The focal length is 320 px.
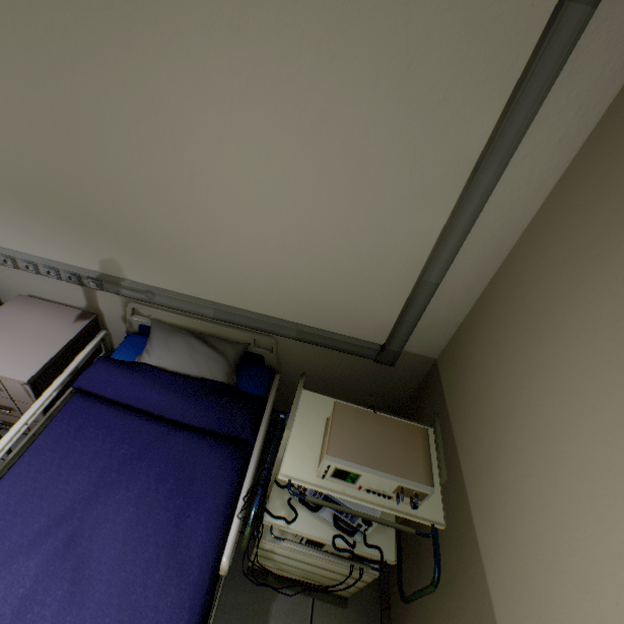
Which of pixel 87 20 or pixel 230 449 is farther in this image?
pixel 230 449

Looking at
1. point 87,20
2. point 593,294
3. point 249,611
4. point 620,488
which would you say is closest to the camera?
point 620,488

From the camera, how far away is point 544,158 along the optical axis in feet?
4.12

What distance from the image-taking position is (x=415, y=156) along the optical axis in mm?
1309

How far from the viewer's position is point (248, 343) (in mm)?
2012

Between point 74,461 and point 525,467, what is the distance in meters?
1.81

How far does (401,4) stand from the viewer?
1046 mm

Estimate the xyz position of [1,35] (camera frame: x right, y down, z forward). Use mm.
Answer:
(-1200, -1071, 1236)

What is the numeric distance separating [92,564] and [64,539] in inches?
6.1

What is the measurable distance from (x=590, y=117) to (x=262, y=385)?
1.91 metres

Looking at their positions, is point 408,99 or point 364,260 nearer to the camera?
point 408,99

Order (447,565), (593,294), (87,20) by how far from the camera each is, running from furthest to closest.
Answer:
(447,565)
(87,20)
(593,294)

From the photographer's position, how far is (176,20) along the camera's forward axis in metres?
1.14

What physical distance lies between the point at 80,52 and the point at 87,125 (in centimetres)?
26

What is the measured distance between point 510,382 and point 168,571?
4.93ft

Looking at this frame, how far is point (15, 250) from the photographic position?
1876mm

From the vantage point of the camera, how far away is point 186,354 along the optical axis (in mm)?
1844

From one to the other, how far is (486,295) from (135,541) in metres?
1.87

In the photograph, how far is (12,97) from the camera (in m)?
1.37

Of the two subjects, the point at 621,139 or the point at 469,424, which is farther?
the point at 469,424

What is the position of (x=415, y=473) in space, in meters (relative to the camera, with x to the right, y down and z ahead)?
(0.32, 0.50, 1.02)

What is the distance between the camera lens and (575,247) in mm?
1120

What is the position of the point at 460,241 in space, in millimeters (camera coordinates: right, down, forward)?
(656, -311, 1448)
